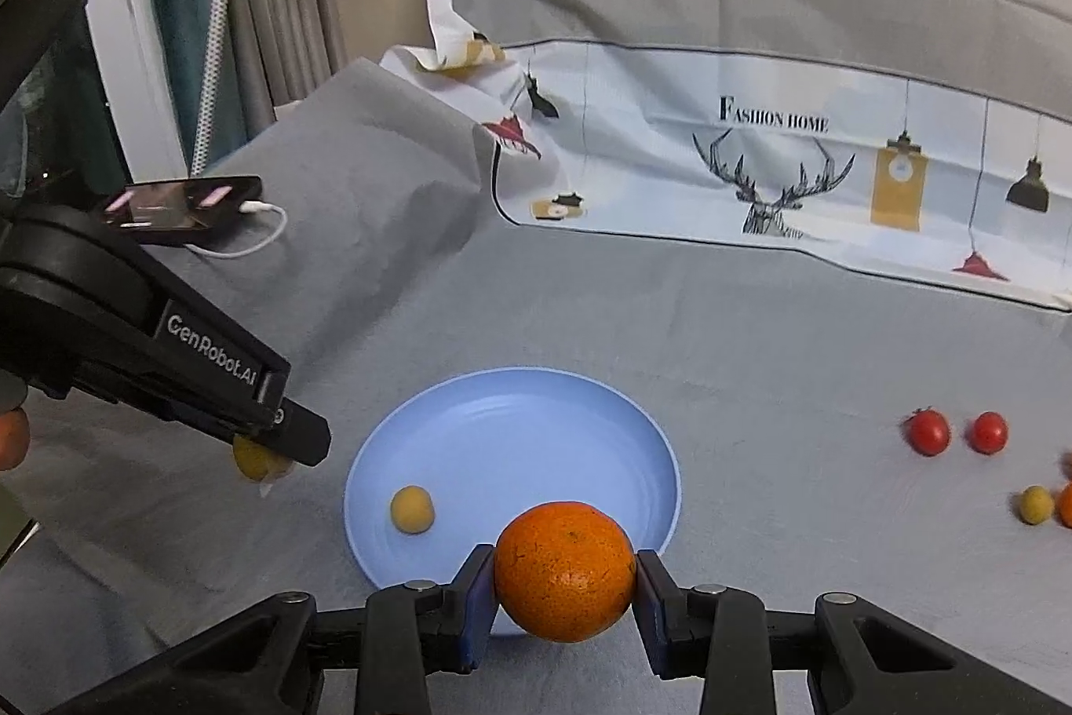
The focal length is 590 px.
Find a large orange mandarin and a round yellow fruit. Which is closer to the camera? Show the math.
Large orange mandarin: at (565, 571), depth ≈ 12.1 cm
Round yellow fruit: at (413, 515), depth ≈ 32.6 cm
Depths: 12.1 < 32.6
Answer: large orange mandarin
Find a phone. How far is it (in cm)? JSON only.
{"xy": [195, 210], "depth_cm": 32.2}
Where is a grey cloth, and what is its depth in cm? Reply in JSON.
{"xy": [778, 370], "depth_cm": 43.2}
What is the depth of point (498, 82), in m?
0.567
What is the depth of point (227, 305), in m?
0.330
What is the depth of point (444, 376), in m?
0.438
